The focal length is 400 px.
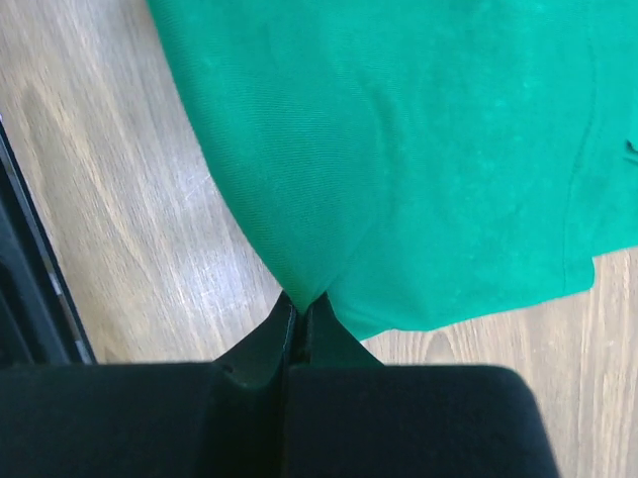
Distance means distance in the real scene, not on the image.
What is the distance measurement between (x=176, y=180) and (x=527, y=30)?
17.1 cm

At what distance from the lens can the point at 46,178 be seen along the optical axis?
183mm

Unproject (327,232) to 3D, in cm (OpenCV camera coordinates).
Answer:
(0.4, -0.3, 18.3)

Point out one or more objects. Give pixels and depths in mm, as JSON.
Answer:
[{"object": "cloth", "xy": [421, 149], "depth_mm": 184}]

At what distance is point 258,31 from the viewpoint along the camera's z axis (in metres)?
0.162

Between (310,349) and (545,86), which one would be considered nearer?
(310,349)

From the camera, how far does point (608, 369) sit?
0.803ft

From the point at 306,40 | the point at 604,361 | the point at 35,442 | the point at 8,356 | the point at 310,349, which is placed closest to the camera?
the point at 35,442

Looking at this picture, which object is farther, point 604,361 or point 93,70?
point 604,361

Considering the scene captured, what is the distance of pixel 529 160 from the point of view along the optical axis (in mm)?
190

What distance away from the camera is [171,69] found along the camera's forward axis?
0.169 m

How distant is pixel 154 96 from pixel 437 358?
20.3 cm

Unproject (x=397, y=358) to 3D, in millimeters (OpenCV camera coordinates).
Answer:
(46, 69, 229)

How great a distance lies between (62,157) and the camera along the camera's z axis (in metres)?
0.181

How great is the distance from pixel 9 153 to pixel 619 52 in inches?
10.99

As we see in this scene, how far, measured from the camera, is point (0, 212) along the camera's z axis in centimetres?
18.6

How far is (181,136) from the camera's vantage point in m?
0.183

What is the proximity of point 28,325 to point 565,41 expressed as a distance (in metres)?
0.293
